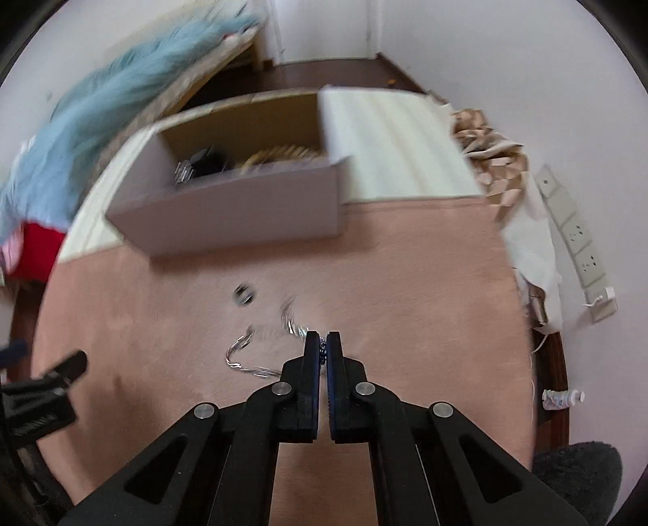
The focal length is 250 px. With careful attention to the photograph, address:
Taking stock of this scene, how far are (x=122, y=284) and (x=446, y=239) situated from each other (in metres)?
0.291

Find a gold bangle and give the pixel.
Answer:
[280,156]

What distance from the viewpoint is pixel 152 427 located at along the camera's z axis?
0.125 m

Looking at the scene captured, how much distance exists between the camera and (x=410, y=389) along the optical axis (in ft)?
0.441

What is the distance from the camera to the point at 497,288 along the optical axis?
159 millimetres

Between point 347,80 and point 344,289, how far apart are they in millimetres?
1774

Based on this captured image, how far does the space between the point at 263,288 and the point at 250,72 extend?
92.76 inches

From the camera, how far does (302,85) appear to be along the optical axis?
1.301 meters

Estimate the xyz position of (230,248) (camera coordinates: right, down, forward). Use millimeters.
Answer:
(-73, -21, 188)

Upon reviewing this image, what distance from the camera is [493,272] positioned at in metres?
0.165

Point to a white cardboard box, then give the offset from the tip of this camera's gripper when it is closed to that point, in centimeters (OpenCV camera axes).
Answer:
[243, 219], offset (-5.4, -7.4, 3.2)

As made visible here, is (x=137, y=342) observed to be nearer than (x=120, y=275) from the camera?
Yes

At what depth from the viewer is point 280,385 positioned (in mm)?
80

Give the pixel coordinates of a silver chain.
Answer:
[233,365]

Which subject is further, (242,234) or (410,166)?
(410,166)

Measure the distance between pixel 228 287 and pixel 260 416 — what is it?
125 millimetres

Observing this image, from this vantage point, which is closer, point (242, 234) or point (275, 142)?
point (242, 234)

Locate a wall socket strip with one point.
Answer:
[575, 239]

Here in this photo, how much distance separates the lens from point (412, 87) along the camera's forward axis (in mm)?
1192

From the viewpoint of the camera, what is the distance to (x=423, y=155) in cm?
22.9

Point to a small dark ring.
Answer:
(244, 294)

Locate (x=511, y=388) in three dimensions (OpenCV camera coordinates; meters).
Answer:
(0.133, 0.080, 0.124)
